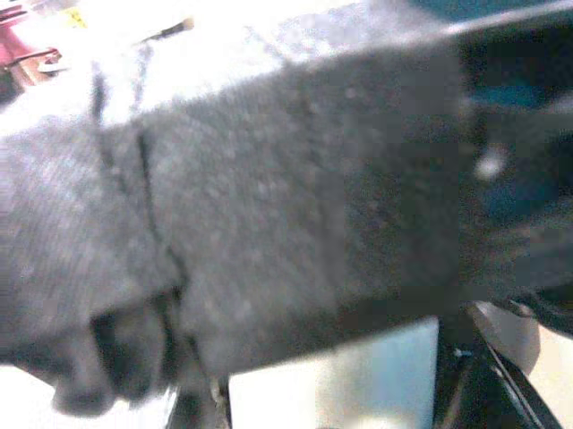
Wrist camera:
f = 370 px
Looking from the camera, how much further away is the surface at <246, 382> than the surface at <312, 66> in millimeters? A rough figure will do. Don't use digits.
twenty-seven millimetres
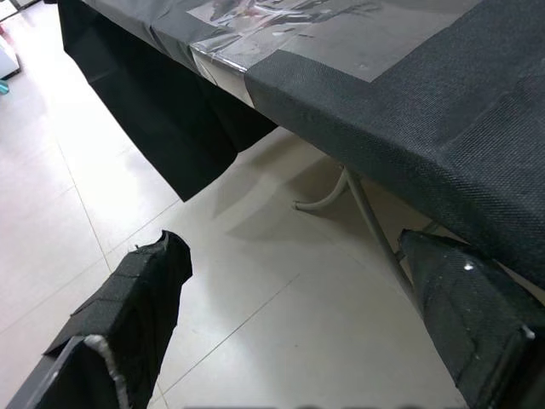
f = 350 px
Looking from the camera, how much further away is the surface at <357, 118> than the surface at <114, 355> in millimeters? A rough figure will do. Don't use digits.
forty millimetres
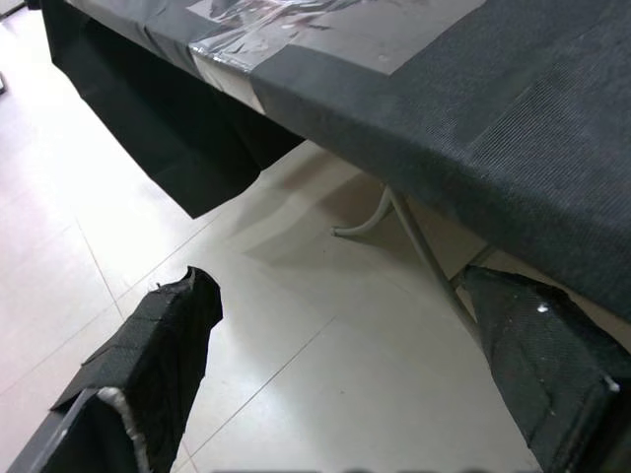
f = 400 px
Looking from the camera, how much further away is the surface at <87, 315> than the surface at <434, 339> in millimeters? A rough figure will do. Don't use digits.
three hundred forty-three millimetres
